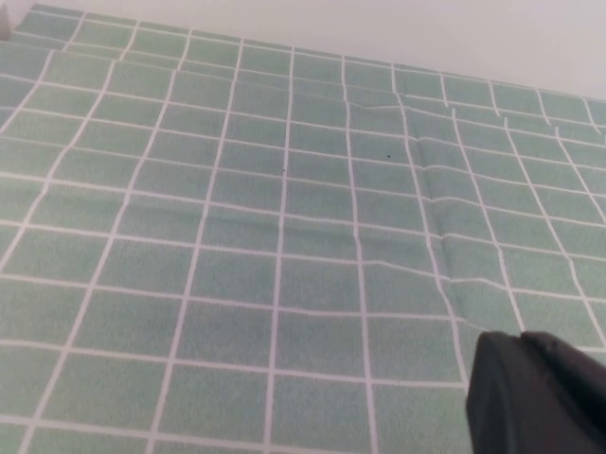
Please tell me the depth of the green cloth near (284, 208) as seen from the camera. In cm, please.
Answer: 41.5 centimeters
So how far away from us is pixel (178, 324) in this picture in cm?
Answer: 32.2 centimeters
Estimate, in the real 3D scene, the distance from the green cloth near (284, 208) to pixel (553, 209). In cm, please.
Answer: 22.9 centimeters
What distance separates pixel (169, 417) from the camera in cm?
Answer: 28.0 centimeters
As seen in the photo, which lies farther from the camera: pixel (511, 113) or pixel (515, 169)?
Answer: pixel (511, 113)
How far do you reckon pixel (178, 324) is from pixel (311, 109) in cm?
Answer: 28.5 centimeters
